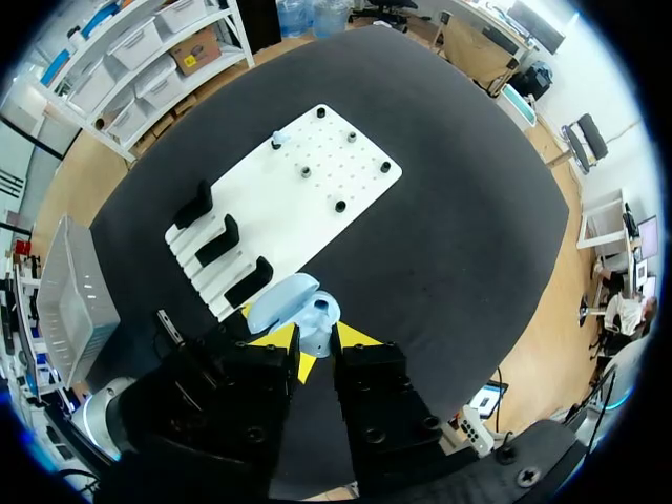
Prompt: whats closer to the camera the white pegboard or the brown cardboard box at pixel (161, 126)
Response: The white pegboard

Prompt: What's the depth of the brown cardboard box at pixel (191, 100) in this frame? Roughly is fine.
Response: Around 112 cm

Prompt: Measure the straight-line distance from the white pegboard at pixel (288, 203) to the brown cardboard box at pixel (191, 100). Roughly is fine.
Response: Around 159 cm

